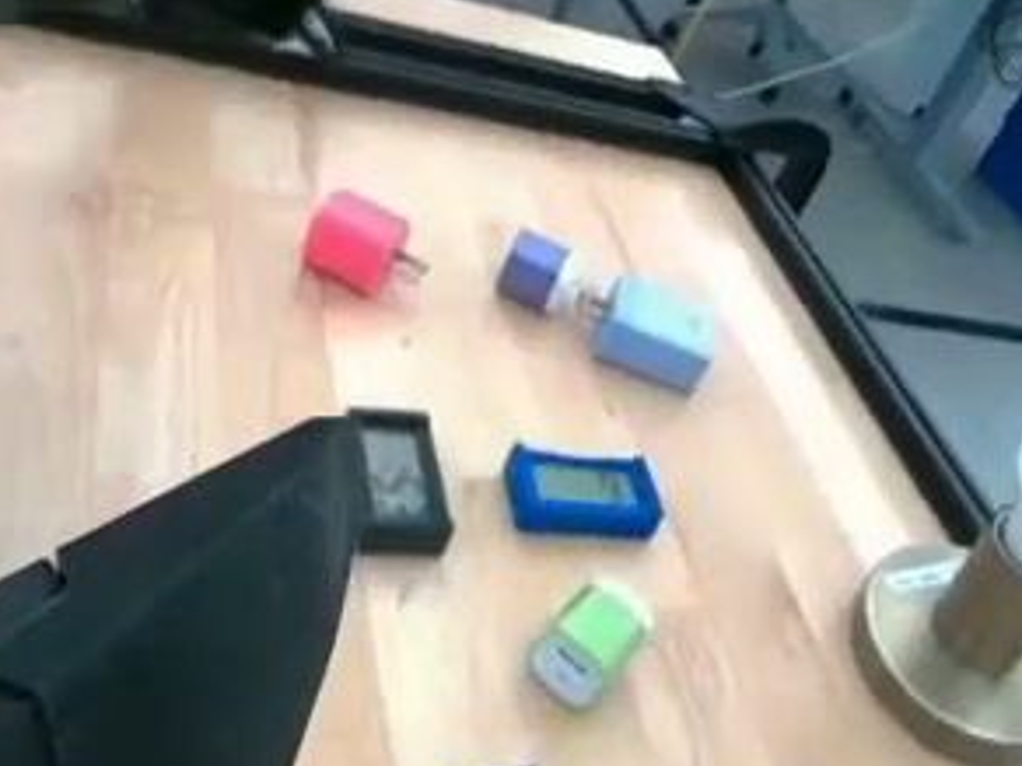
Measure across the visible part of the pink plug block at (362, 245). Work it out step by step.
Physical span ≈ 4.3 cm
Edge pixels: (312, 220), (396, 262)
Span in the image = √((396 - 312)² + (262 - 220)²) = 94 px
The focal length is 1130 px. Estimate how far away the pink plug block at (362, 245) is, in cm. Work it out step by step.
Distance = focal length × physical span / span in the image = 1130 × 4.3 / 94 = 51.7 cm
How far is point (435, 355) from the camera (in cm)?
51.8
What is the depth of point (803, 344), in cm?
65.2
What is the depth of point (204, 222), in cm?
53.0
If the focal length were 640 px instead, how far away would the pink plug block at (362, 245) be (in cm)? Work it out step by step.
Distance = focal length × physical span / span in the image = 640 × 4.3 / 94 = 29.3 cm
